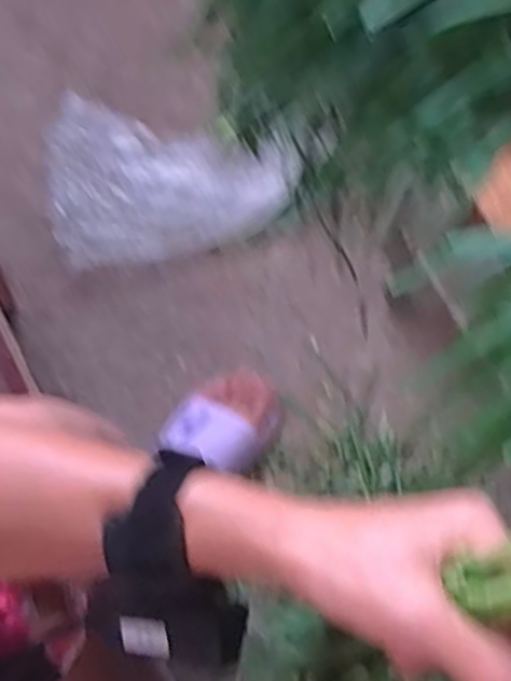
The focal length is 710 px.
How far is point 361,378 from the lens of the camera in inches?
35.77

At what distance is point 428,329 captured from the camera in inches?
34.95

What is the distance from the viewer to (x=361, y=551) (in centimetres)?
28.5

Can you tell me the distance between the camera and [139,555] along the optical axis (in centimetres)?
31.6

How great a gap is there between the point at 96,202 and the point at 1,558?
0.734 meters

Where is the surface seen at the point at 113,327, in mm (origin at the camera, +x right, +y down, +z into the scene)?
(-179, -15, 980)

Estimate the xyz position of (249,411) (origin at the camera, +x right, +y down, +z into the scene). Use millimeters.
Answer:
(-1, 88, 875)

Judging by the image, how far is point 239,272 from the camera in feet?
3.216

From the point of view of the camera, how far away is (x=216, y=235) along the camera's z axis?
0.972m

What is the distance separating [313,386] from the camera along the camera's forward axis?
3.040 feet

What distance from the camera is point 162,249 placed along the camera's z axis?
97.6 centimetres

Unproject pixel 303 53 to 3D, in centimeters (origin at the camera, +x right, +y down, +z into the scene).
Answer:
(3.0, -15.8, 40.2)

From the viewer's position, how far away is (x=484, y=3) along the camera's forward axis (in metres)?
0.367
